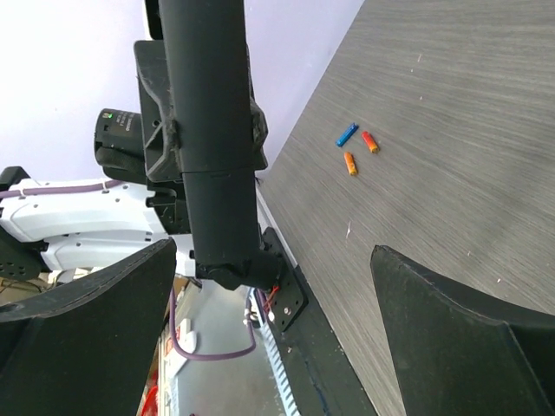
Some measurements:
- If I'm looking through this camera, how far away is the spot at pixel [312, 285] (inches)?
- about 18.6 inches
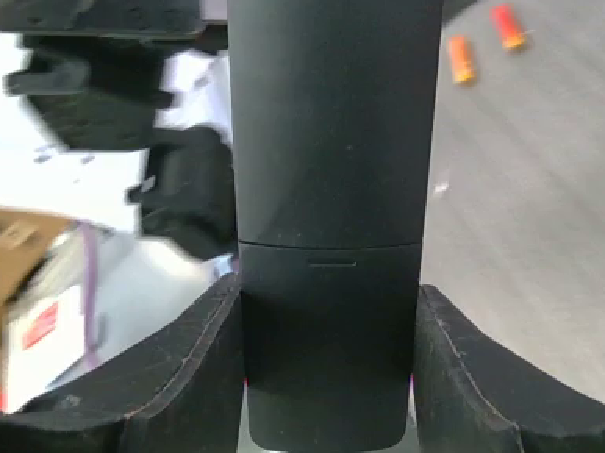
- If I'm looking through this camera, how far away is the spot at pixel [449, 163] (inches)?
- about 17.0 inches
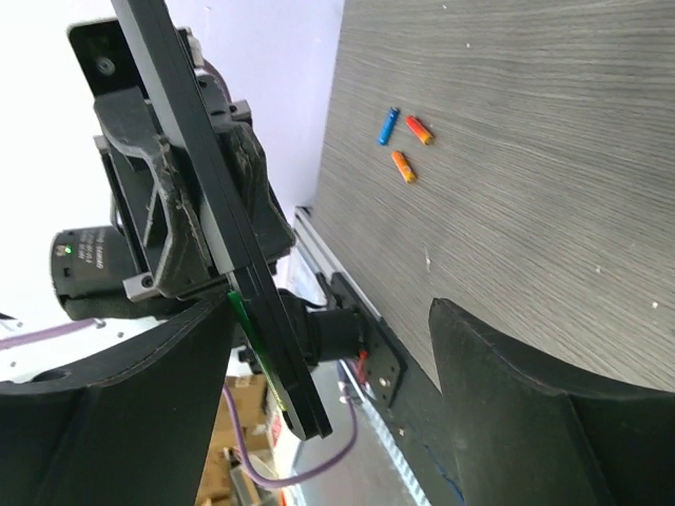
- If I'm looking through this camera, how far away is the spot at pixel [187, 416] (inches)?
- about 4.0 inches
